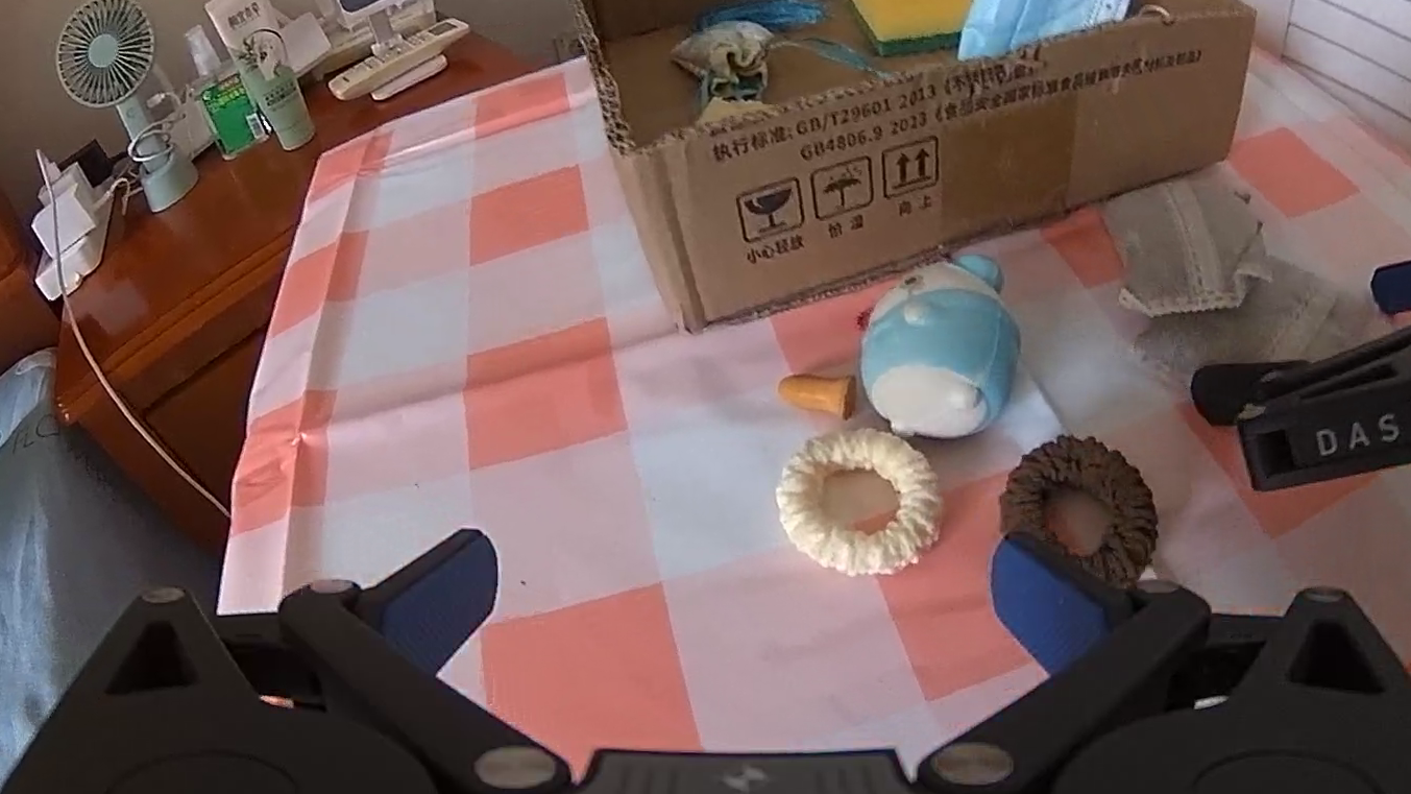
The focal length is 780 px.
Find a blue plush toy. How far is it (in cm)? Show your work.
Pixel: (942, 343)
Endpoints: (915, 270), (960, 439)
Apparent size = √((960 − 915)² + (439 − 270)²) = 175 px
Physical size ≈ 4.7 cm
Distance = focal length × physical size ÷ apparent size = 780 × 4.7 ÷ 175 = 20.9 cm
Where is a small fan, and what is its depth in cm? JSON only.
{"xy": [118, 71], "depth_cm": 47.8}
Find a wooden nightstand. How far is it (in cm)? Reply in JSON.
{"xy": [188, 282], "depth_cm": 45.6}
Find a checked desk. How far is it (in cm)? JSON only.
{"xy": [567, 322], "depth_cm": 27.9}
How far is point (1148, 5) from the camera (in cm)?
28.6
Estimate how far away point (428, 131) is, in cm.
40.4
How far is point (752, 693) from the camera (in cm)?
17.8
